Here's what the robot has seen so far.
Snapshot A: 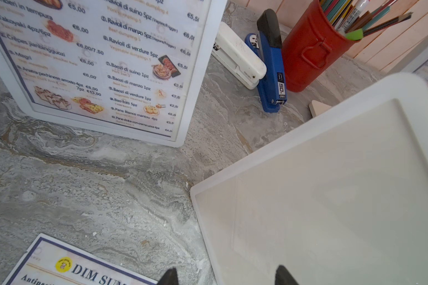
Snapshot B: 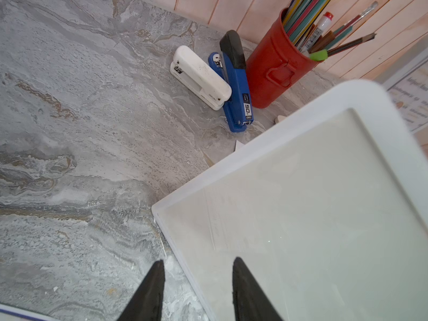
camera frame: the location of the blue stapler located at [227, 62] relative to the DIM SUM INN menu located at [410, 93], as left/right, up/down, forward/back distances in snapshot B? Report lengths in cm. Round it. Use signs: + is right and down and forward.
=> (-21, -8, +8)
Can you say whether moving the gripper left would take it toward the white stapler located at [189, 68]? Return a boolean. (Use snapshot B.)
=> True
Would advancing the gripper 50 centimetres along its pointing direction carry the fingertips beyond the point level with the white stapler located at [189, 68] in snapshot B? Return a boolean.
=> True
